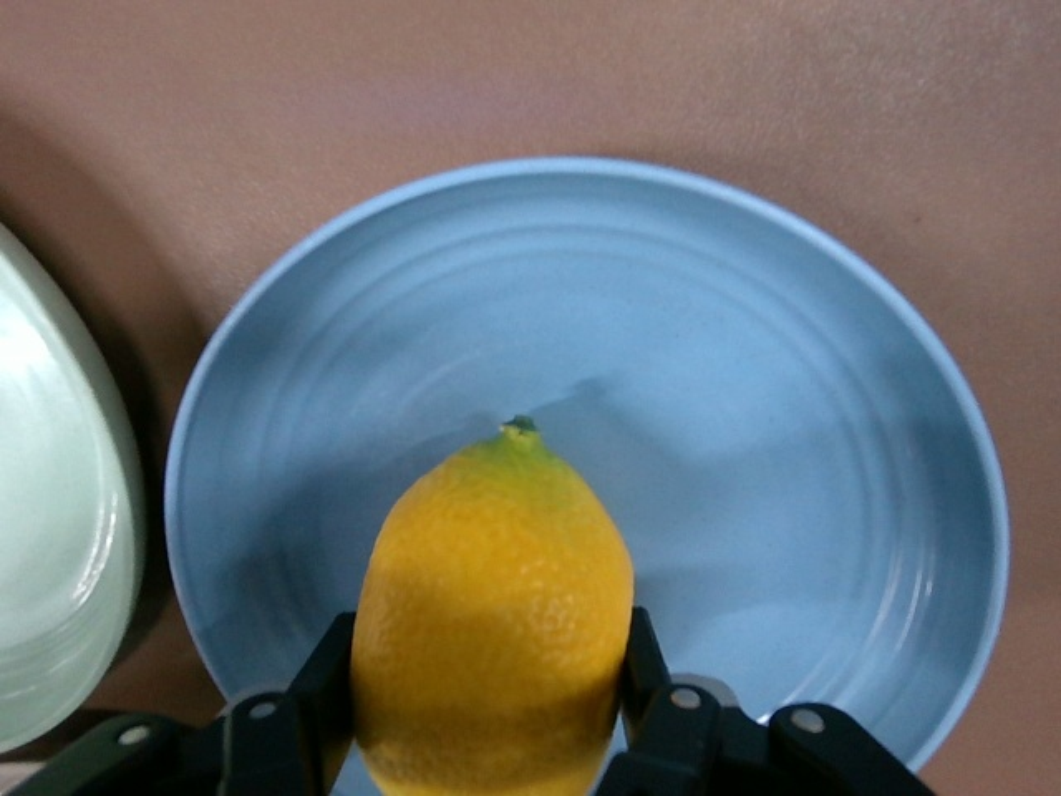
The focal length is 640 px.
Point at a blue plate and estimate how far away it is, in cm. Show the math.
Position in the image: (746, 415)
Edge pixels: (183, 403), (1004, 491)
Apparent size = sqrt((1004 - 183)^2 + (491 - 403)^2) = 826 px
True size: about 17.6 cm
Depth = focal length * true size / apparent size = 640 * 17.6 / 826 = 13.6 cm
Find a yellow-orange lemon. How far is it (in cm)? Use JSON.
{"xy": [493, 614], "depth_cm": 11.6}
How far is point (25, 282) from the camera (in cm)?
15.2
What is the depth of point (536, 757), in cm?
11.5
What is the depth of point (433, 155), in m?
0.14
